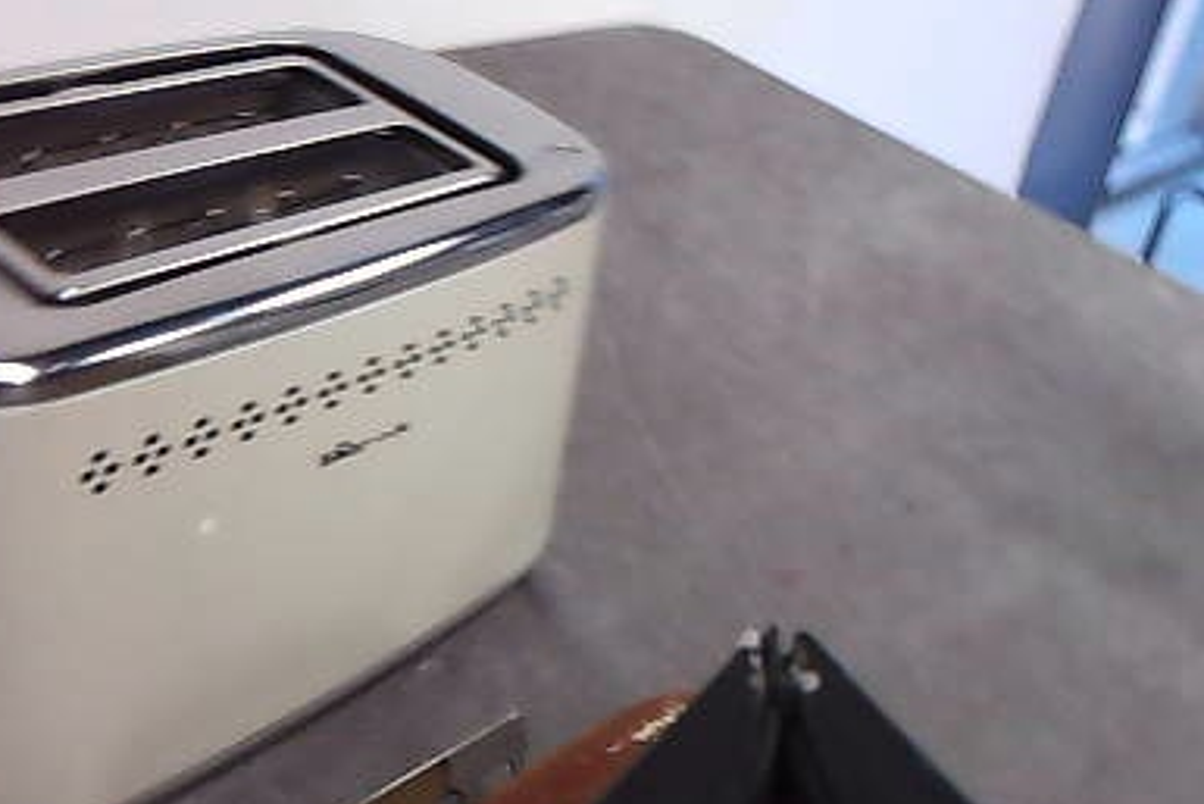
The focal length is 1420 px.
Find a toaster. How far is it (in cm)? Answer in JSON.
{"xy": [170, 355], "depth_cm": 34.8}
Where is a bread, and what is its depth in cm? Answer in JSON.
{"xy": [545, 799], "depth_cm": 29.1}
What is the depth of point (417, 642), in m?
0.50
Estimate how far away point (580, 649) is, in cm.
54.2
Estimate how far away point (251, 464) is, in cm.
38.4
